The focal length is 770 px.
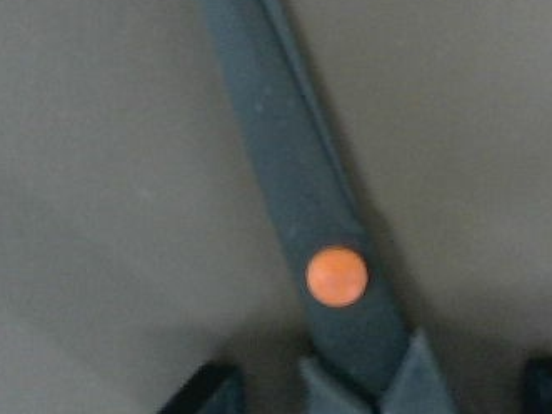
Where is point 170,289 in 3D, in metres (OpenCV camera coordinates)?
(-0.019, 0.015, 0.140)

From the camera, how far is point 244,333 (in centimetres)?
14.2

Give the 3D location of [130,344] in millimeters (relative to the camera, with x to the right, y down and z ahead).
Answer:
(-26, 25, 144)

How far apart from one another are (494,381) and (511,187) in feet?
0.121

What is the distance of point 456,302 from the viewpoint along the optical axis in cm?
13.9

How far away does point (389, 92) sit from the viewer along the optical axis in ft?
0.422

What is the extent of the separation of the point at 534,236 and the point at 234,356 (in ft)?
0.191

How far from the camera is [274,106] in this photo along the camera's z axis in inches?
4.99

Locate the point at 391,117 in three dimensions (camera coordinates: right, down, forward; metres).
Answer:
(0.020, -0.015, 0.130)

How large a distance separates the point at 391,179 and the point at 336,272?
19 millimetres

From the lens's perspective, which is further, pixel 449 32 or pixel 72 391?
pixel 72 391

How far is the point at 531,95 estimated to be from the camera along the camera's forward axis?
5.03 inches

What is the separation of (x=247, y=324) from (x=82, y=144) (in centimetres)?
4.3

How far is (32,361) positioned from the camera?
145 mm

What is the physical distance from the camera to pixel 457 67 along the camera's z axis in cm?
12.7

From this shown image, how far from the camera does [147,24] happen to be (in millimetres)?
127

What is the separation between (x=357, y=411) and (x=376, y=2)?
6.9cm

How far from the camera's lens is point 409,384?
13.3 centimetres
